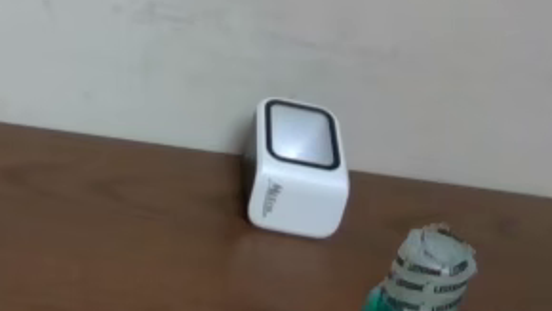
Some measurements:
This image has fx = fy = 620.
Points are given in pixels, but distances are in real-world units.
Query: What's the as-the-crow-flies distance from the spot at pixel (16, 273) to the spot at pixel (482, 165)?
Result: Approximately 57.8 centimetres
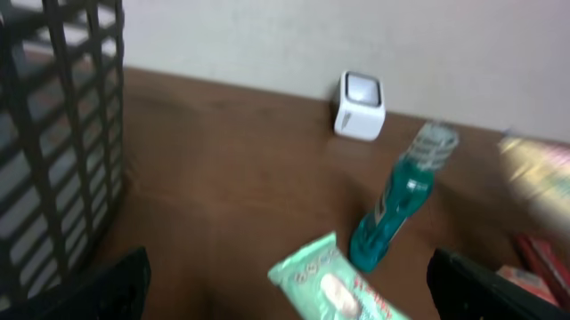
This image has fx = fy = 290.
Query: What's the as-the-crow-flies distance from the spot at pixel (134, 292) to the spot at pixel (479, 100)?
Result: Approximately 82.4 centimetres
